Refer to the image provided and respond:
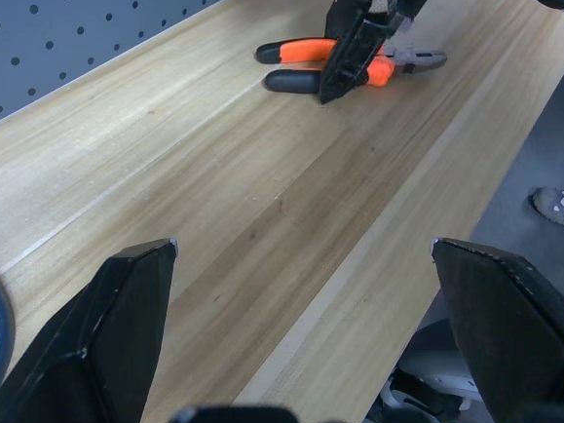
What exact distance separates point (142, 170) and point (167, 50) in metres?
0.12

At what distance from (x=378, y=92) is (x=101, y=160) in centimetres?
22.1

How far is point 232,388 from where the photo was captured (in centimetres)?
19.2

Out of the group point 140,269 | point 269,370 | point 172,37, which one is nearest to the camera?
point 140,269

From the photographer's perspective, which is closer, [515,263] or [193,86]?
[515,263]

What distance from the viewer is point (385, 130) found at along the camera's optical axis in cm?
29.9

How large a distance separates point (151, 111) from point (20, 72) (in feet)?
0.27

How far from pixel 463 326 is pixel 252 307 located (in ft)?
0.46

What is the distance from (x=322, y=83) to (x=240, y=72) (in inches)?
2.75

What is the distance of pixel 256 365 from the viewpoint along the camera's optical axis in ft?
0.66

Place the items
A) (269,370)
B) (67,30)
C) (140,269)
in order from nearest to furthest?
1. (140,269)
2. (269,370)
3. (67,30)

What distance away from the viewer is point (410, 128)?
0.997ft

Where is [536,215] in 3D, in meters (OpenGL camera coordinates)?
(0.736, -0.013, -1.116)

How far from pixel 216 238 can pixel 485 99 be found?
0.27 metres

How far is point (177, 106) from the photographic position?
0.919ft

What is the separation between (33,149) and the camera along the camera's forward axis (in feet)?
0.80

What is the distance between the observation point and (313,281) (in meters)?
0.23

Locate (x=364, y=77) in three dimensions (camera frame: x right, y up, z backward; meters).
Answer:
(0.063, 0.102, -0.294)

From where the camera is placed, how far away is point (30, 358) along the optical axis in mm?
59

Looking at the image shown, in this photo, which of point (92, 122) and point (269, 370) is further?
point (92, 122)

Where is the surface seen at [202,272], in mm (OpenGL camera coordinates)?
(-46, -35, -221)

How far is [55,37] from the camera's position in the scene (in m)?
0.25

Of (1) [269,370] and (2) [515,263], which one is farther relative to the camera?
(1) [269,370]
